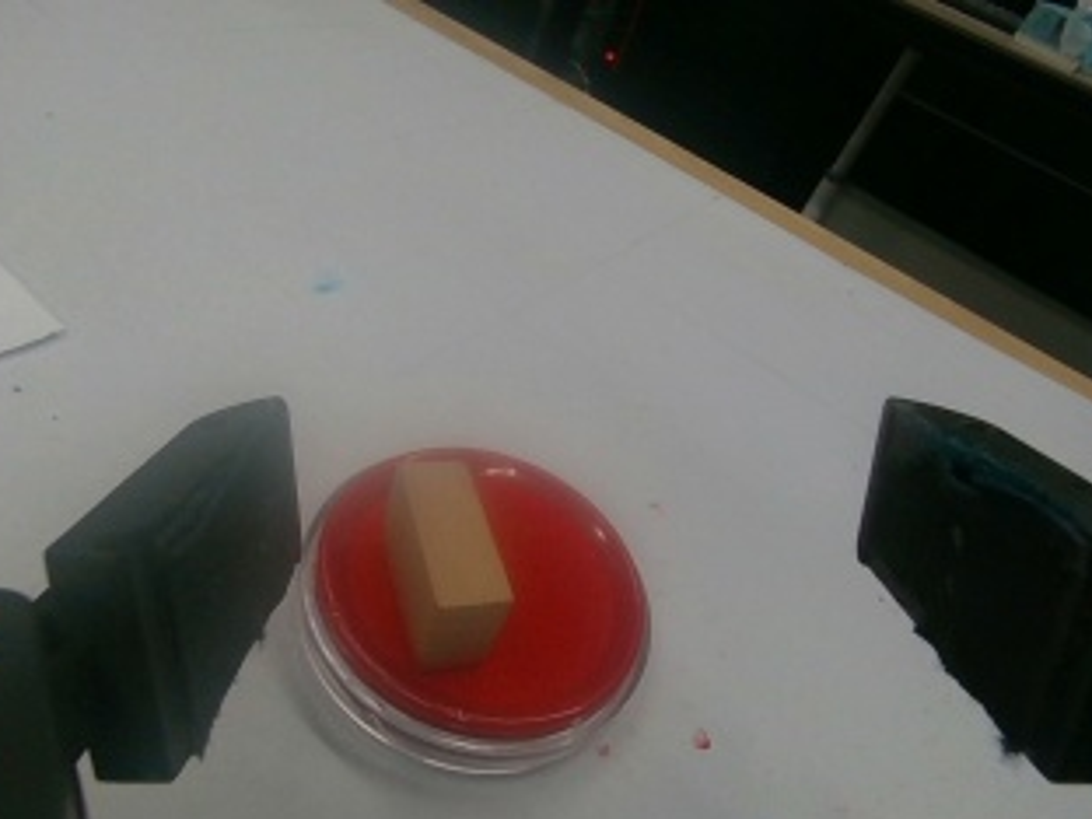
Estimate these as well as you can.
For a two-finger grasp, how wide is the round red ink dish seen at x=488, y=719? Use inches.
Answer: 3.0 inches.
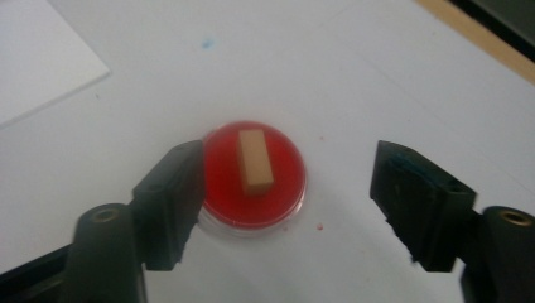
For a two-finger grasp, how wide is the small wooden block seen at x=252, y=155? Use inches.
Answer: 0.7 inches.
